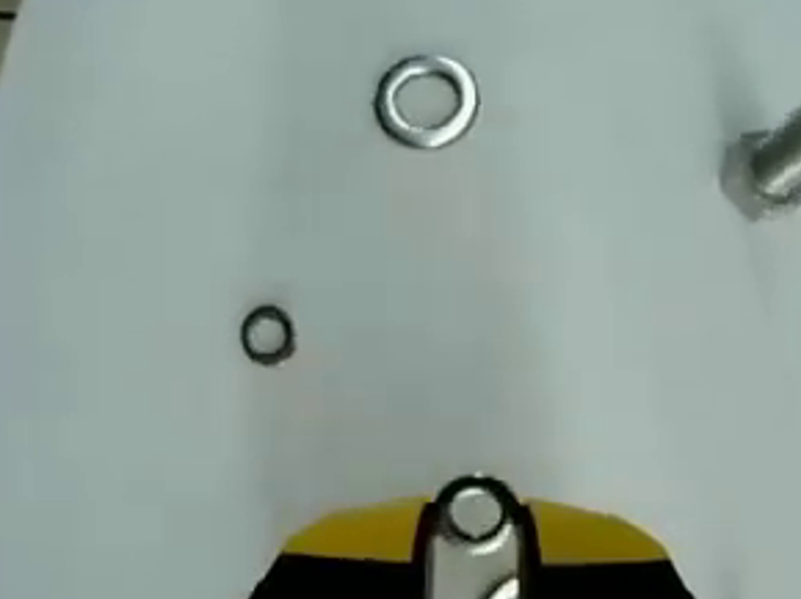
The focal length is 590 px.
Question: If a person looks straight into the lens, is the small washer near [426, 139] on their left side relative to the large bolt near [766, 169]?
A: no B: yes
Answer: A

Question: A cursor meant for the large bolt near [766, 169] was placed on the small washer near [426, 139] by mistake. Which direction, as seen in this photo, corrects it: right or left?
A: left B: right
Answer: B

